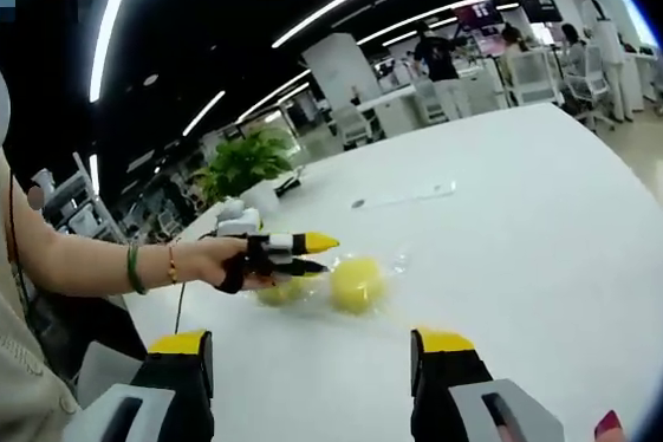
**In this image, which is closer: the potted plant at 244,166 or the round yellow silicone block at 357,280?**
The round yellow silicone block.

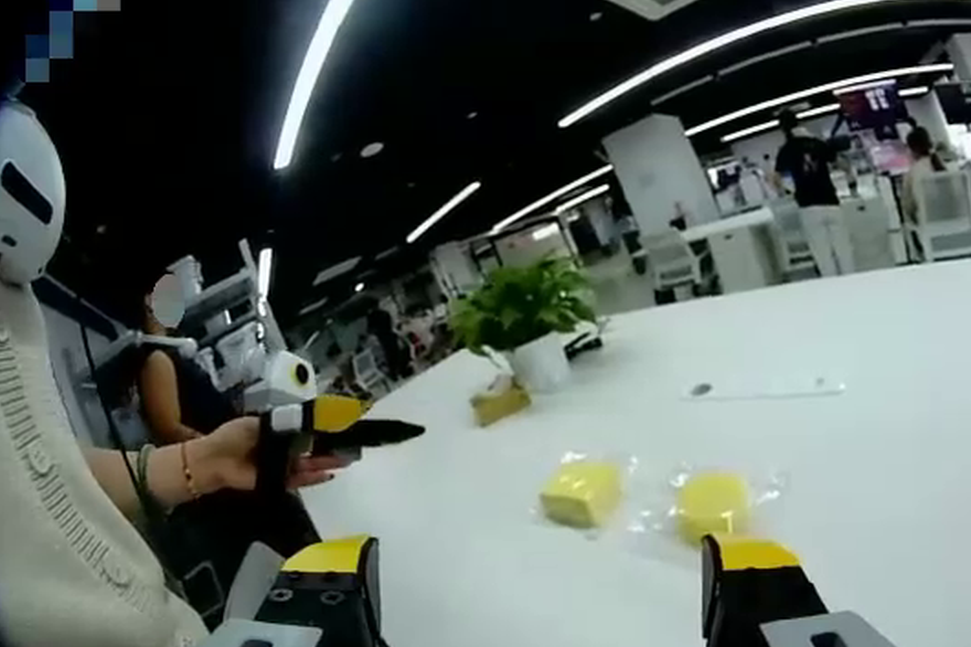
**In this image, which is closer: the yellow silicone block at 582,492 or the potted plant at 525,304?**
The yellow silicone block.

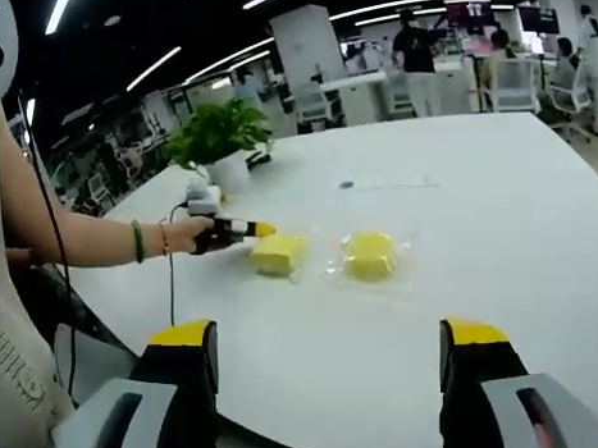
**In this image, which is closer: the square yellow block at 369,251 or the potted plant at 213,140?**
The square yellow block.

